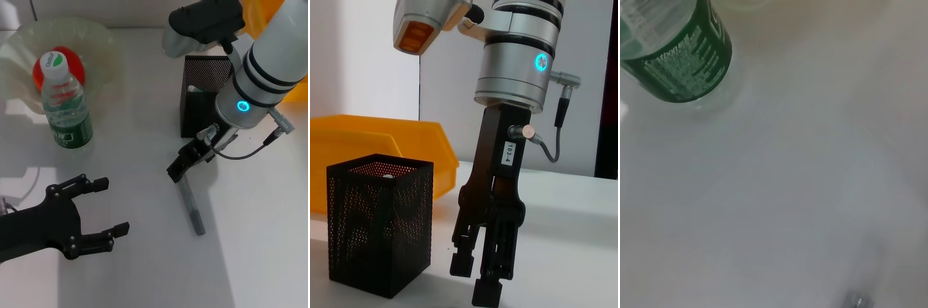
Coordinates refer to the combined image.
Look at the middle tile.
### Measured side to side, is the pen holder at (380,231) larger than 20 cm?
no

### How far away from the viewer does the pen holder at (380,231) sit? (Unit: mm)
334 mm

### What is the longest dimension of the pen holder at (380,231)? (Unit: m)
0.138 m

